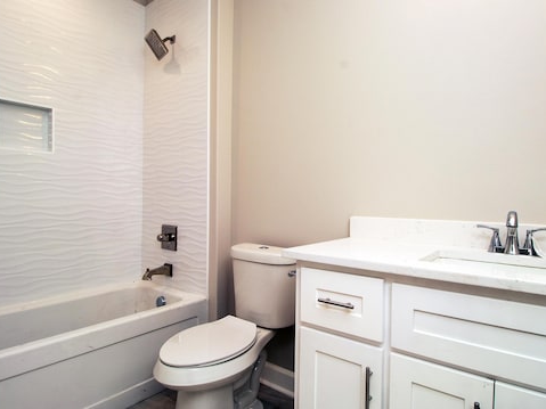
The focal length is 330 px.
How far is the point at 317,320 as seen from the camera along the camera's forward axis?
1046mm

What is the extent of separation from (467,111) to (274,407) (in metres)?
1.59

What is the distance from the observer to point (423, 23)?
52.0 inches

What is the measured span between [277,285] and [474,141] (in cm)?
101

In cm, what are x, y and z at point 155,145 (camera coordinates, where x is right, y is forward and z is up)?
(-76, 214, 39)

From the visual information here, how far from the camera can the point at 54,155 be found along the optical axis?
1847 millimetres

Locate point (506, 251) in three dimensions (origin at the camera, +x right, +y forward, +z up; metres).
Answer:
(0.78, 1.07, -0.16)

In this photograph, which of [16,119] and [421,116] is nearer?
[421,116]

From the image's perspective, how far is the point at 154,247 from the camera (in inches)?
85.1

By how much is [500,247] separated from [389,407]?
25.6 inches

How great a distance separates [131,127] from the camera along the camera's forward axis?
7.15 ft

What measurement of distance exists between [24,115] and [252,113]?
1213 millimetres

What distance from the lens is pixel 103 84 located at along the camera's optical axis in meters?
2.04

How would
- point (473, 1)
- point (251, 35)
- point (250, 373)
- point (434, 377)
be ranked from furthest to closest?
point (251, 35), point (250, 373), point (473, 1), point (434, 377)

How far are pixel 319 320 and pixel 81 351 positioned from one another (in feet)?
3.46

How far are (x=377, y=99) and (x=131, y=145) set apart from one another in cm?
158

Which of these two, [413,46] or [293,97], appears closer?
[413,46]

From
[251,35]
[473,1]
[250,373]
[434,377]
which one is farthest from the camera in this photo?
[251,35]

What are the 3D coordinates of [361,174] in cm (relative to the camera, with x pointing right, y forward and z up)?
(41, 149, 14)

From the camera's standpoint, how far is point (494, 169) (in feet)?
3.88

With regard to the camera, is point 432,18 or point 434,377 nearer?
point 434,377

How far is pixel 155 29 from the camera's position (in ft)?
7.12

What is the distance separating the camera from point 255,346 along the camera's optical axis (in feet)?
4.65
